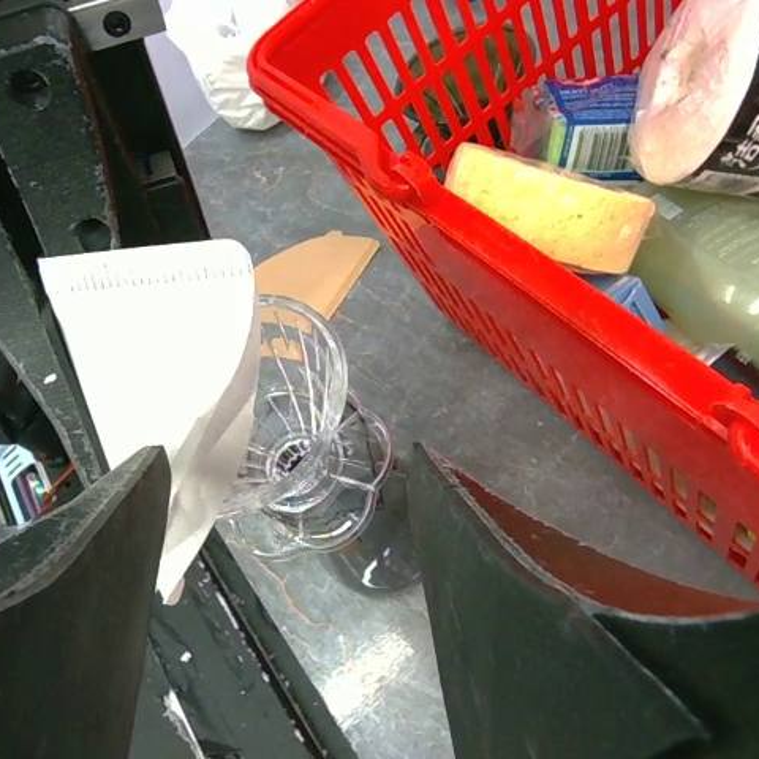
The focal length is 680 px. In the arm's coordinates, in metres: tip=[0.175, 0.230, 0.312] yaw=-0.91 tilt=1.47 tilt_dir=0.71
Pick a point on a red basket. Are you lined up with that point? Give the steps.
Red basket: pixel (664, 399)
Going straight down, the gripper lands at: (508, 676)
Error right in the picture ≈ 0.086 m
Error up in the picture ≈ 0.034 m
Picture right, in the arm's axes = (cos(yaw), sin(yaw)) = (cos(-0.91), sin(-0.91)) = (0.614, -0.790)
Picture up, in the arm's axes = (-sin(yaw), cos(yaw)) = (0.790, 0.614)
Move = error right · picture right + error up · picture up = 0.086 · (0.614, -0.790) + 0.034 · (0.790, 0.614) = (0.080, -0.047) m
New position = tip + move = (0.175, 0.230) + (0.080, -0.047) = (0.255, 0.183) m
Length of the move = √(0.080² + (-0.047)²) = 0.093 m
Lined up (within 0.02 m)? 0.093 ≥ 0.02, so no
